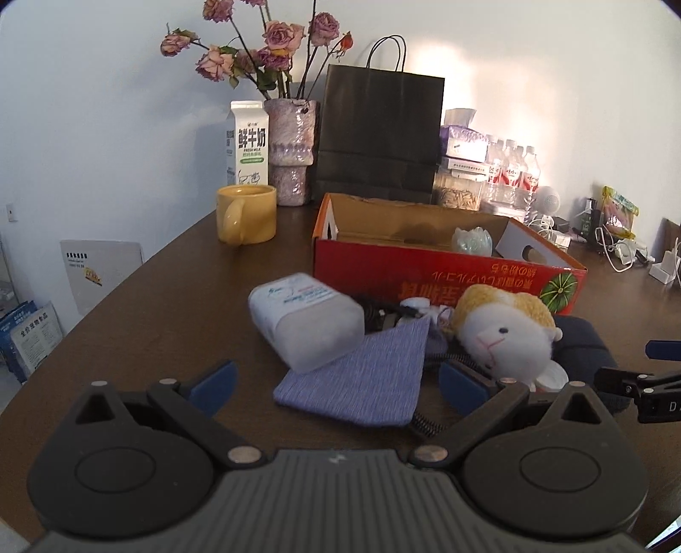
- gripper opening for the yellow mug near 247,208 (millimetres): 91
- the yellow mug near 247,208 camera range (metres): 0.434
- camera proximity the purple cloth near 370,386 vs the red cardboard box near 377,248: purple cloth
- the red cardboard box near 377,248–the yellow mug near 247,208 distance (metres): 0.232
